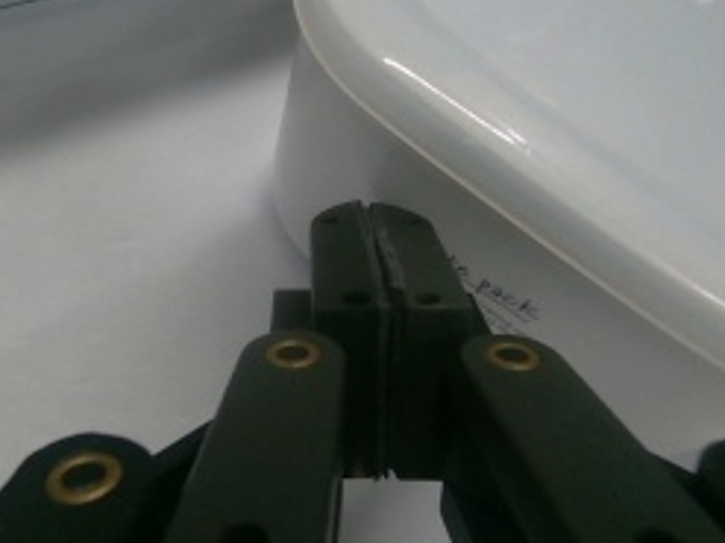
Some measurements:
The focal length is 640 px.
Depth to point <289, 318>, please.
About 8.8cm from the camera.
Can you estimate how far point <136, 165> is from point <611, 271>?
Straight line: 10.1cm.
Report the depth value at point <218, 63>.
Depth: 16.4cm.
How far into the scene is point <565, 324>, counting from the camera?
Somewhere near 11.2cm.
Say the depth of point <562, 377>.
I'd estimate 7.3cm.
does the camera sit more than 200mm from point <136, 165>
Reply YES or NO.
NO.
